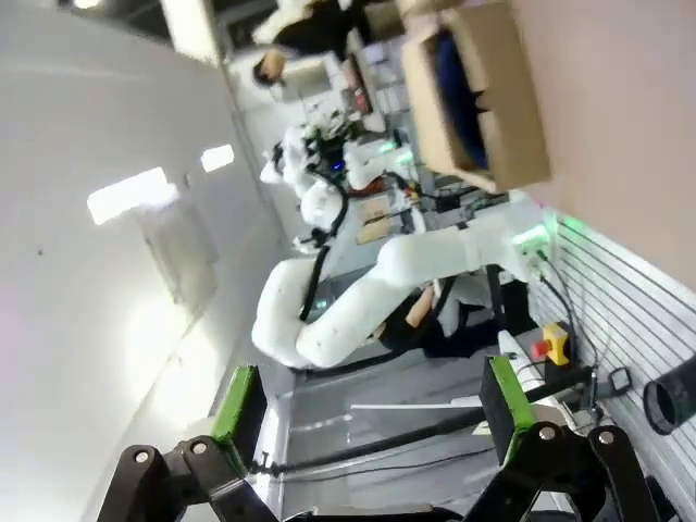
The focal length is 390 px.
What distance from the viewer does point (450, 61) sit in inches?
17.65

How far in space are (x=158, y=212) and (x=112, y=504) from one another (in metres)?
3.116

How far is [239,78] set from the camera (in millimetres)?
5199

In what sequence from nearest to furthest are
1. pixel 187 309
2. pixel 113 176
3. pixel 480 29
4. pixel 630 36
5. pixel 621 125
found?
1. pixel 630 36
2. pixel 621 125
3. pixel 480 29
4. pixel 113 176
5. pixel 187 309

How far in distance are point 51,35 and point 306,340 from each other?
2.687m

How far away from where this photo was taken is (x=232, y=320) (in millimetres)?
3519

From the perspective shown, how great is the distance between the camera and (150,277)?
2.503m

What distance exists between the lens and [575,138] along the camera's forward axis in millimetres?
374

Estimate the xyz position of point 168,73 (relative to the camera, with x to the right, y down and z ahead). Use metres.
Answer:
(-1.867, -2.043, 3.451)

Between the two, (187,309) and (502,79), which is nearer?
(502,79)

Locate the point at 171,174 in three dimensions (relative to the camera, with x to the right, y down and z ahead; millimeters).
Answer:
(-1537, -833, 3137)

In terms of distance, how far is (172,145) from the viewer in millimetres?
3270

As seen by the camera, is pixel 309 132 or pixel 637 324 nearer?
pixel 637 324

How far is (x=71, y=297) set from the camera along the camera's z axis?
172.3 centimetres

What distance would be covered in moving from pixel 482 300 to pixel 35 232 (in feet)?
9.668

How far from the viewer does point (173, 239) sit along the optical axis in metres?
2.930

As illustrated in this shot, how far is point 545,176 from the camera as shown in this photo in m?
0.468

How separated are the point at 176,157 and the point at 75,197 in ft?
4.992

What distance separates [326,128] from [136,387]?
1875mm

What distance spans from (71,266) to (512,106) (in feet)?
7.168

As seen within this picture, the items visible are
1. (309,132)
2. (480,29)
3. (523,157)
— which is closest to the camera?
(480,29)

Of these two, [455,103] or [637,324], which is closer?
[455,103]

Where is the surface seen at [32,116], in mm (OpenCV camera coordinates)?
(-1799, -873, 1601)
